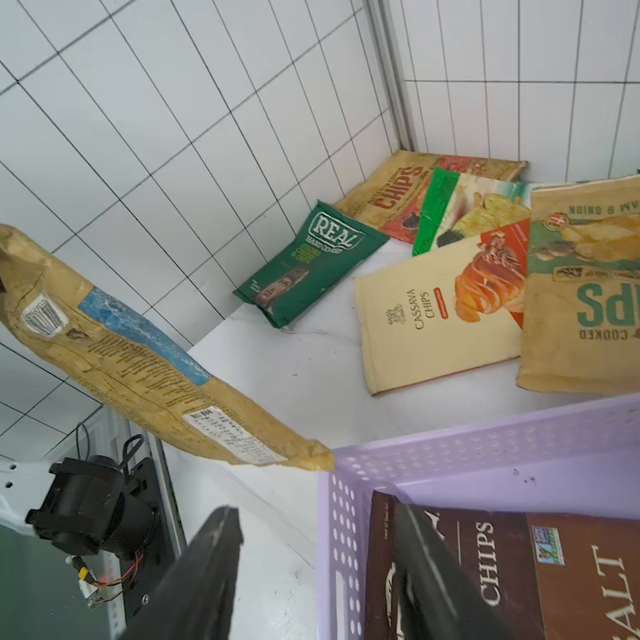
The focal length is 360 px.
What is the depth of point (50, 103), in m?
0.49
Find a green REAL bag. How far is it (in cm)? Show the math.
Pixel: (335, 241)
Opposite edges: (264, 315), (354, 219)
Apparent span = sqrt((354 - 264)^2 + (315 - 219)^2) = 132 px
True span: about 25.6 cm
Depth = focal length * true span / apparent span = 360 * 25.6 / 132 = 69.8 cm
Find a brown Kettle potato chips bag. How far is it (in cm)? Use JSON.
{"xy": [71, 323], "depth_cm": 21.6}
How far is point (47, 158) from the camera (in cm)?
50.9
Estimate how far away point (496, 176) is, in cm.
60.5
